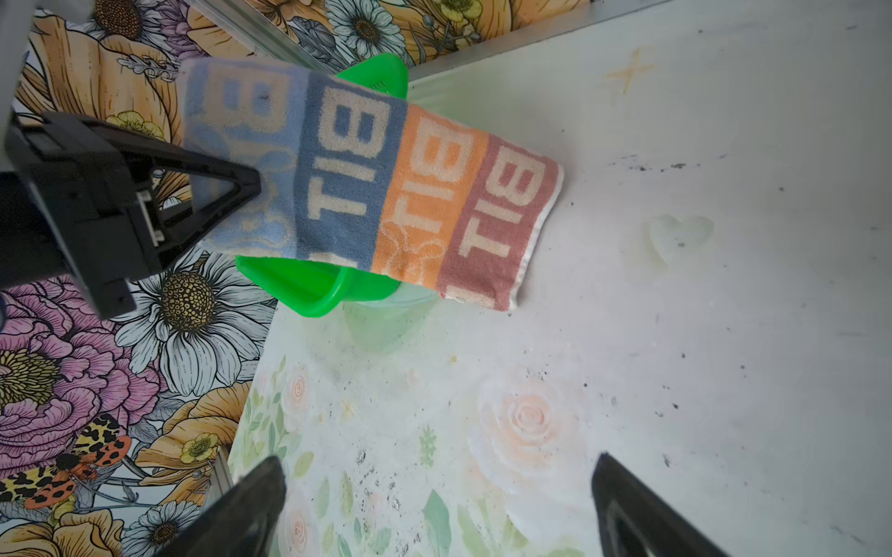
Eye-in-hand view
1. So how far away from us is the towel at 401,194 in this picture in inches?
9.2 inches
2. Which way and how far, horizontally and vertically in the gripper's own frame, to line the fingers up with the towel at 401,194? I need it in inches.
1.0 inches left; 1.8 inches up
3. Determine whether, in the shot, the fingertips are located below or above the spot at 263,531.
above
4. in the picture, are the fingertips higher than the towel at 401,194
no
